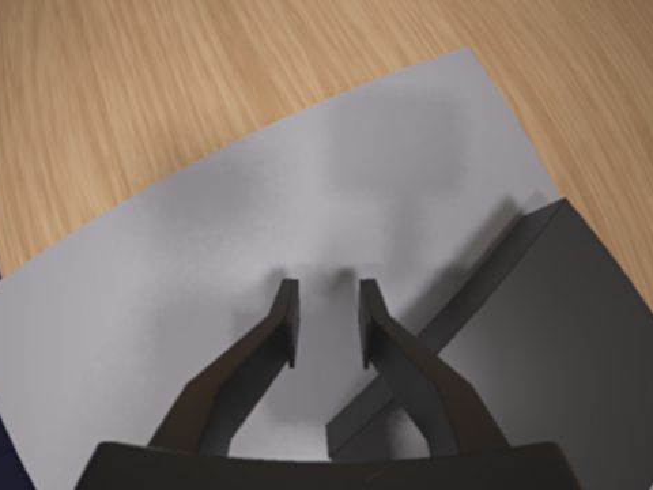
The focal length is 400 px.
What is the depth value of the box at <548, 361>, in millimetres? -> 136 millimetres.
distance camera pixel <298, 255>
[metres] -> 0.181 metres.
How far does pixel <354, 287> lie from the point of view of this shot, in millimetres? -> 180 millimetres.
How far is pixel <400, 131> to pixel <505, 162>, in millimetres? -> 57 millimetres.
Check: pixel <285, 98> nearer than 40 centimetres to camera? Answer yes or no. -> Yes.
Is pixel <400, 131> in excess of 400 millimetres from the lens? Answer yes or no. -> No.
